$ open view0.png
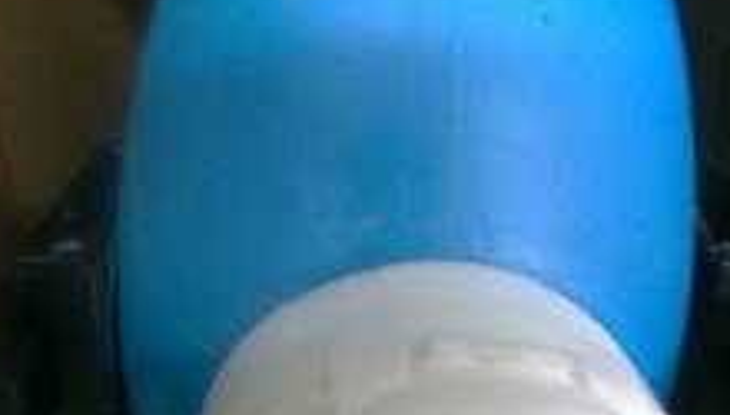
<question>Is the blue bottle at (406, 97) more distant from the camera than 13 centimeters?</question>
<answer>no</answer>
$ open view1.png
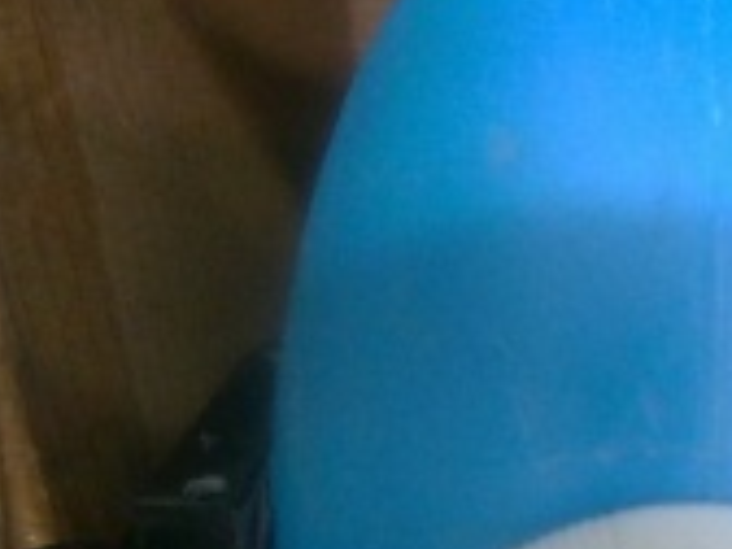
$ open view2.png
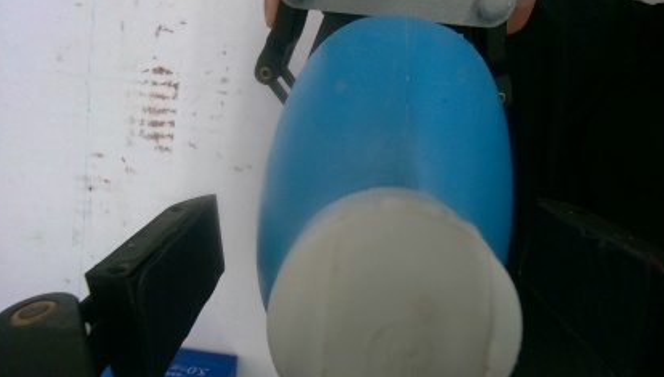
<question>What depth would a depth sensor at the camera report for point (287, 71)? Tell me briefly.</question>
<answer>Estimated at 15.6 centimeters.</answer>
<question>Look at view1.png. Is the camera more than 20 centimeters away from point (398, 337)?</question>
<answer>no</answer>
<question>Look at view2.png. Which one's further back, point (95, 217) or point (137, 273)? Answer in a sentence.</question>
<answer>Point (95, 217) sits farther back.</answer>
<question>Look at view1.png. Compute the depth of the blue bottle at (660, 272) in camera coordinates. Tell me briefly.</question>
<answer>6.3 centimeters, roughly.</answer>
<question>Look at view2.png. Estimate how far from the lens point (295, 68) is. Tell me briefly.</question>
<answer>About 29.5 centimeters.</answer>
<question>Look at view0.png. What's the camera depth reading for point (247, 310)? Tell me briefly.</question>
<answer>Approximately 6.6 centimeters.</answer>
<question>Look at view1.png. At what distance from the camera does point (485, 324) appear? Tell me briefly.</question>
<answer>6.7 centimeters or so.</answer>
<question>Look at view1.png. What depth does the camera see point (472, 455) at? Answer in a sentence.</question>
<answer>It's 6.8 centimeters away.</answer>
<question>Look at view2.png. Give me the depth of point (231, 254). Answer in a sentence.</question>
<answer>Point (231, 254) sits about 32.4 centimeters away.</answer>
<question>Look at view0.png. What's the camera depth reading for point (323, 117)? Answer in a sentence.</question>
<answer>I'd say 6.2 centimeters.</answer>
